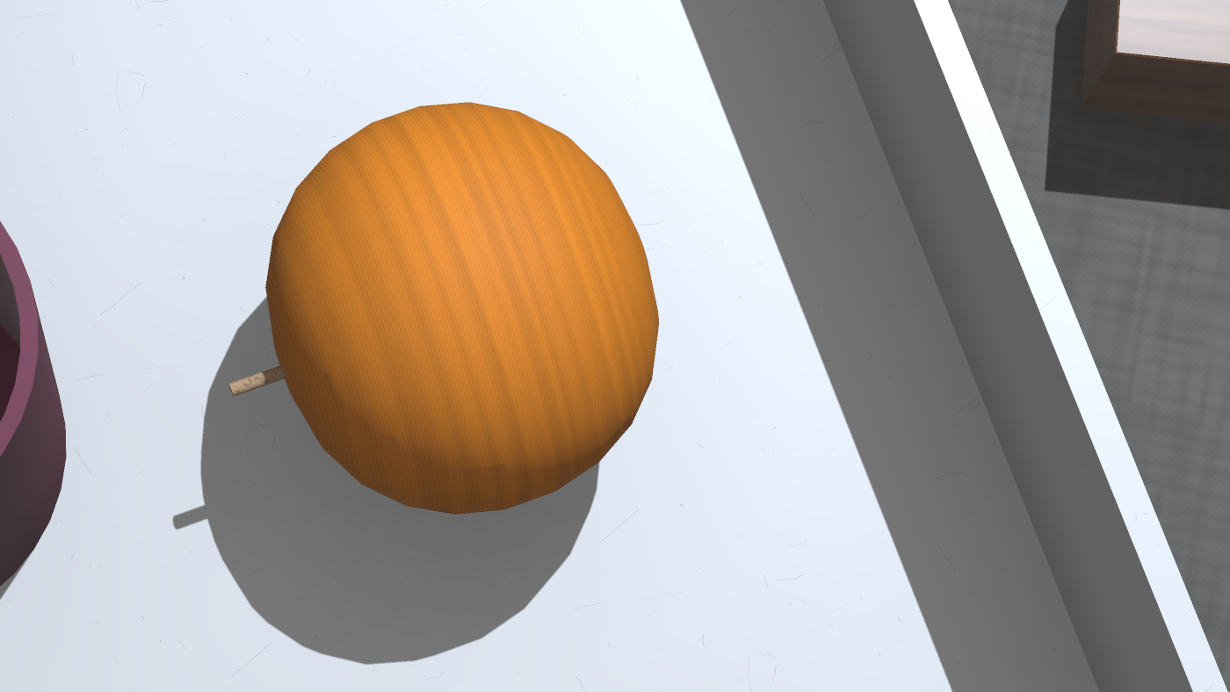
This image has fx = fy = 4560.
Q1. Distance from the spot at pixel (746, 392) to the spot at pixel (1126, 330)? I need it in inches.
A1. 3.0

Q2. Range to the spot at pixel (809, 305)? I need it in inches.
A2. 34.6

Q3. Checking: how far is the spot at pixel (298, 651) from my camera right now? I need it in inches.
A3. 33.8

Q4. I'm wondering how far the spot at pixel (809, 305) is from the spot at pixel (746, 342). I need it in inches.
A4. 0.6

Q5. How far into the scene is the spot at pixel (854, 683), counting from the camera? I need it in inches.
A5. 34.0

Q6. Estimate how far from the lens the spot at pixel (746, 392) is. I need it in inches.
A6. 34.4

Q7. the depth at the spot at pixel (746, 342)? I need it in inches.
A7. 34.5

